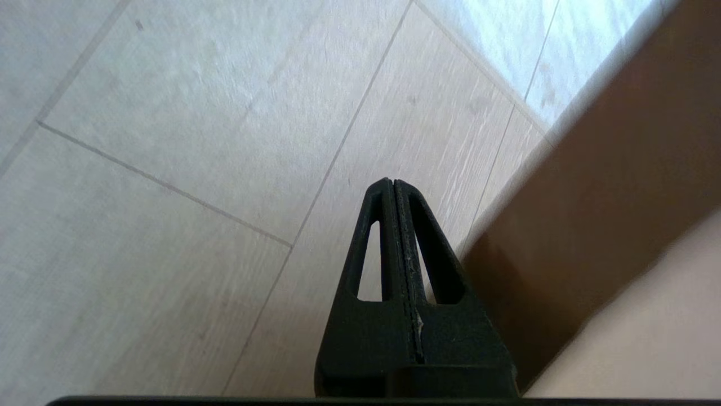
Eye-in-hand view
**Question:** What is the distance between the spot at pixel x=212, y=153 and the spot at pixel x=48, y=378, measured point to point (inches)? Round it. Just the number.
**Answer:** 8

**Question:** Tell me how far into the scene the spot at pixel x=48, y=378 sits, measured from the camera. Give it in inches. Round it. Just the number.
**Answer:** 11

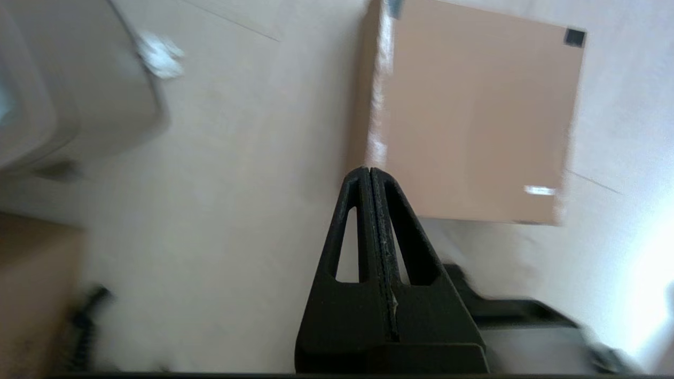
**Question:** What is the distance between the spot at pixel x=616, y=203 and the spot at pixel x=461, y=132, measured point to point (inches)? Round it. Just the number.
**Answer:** 19

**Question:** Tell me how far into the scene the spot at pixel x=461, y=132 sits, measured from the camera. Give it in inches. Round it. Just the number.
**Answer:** 20

